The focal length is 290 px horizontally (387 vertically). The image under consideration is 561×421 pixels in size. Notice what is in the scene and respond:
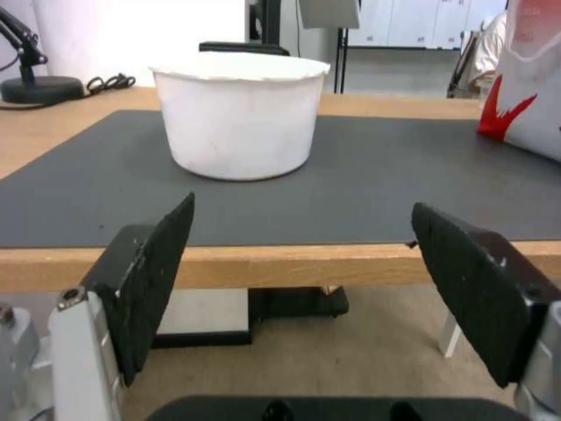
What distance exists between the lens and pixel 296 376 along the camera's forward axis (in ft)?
3.53

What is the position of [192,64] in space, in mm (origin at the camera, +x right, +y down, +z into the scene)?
(-133, -169, 429)

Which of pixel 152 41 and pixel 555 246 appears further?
pixel 152 41

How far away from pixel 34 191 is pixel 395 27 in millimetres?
3042

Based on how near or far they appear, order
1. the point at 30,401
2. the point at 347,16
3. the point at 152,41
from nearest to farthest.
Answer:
the point at 30,401, the point at 152,41, the point at 347,16

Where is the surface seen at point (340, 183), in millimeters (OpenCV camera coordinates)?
(74, -26, 347)

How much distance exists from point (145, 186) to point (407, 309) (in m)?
1.34

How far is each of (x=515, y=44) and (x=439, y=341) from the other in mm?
1048

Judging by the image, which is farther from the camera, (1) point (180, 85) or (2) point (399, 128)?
(2) point (399, 128)

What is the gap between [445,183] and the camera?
1.167ft

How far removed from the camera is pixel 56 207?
277 millimetres

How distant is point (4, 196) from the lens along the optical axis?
0.942ft

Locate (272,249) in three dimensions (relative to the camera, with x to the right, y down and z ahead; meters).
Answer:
(-0.006, 0.024, 0.249)

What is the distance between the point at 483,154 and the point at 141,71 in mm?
834

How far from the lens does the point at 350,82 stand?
116.74 inches

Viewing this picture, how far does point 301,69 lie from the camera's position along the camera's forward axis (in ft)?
1.43

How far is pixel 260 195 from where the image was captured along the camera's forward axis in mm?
316

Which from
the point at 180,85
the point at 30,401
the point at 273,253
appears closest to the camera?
the point at 30,401

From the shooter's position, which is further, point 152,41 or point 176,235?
point 152,41

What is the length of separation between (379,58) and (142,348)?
3.25m

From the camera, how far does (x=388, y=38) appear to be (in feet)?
8.85

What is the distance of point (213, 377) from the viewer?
3.474 ft

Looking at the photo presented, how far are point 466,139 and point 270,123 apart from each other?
399 mm
